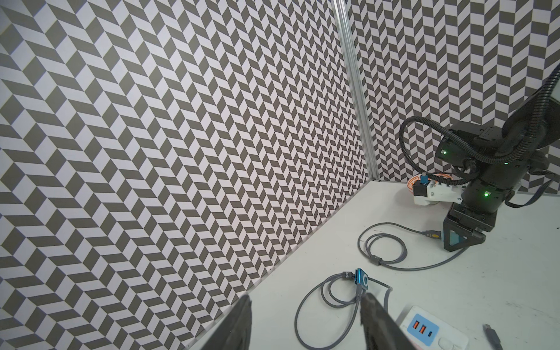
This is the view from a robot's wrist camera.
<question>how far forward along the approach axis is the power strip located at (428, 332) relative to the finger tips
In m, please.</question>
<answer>Close to 0.118 m.</answer>
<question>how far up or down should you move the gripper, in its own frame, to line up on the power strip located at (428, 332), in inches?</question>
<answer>Move 9.5 in down.</answer>
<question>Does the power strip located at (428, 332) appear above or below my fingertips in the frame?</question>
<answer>The power strip located at (428, 332) appears below the fingertips in the frame.</answer>
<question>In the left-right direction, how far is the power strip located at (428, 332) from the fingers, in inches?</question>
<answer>Maybe 8.1 in to the right.</answer>
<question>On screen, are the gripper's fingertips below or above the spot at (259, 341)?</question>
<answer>The gripper's fingertips appear above the spot at (259, 341) in the photo.</answer>
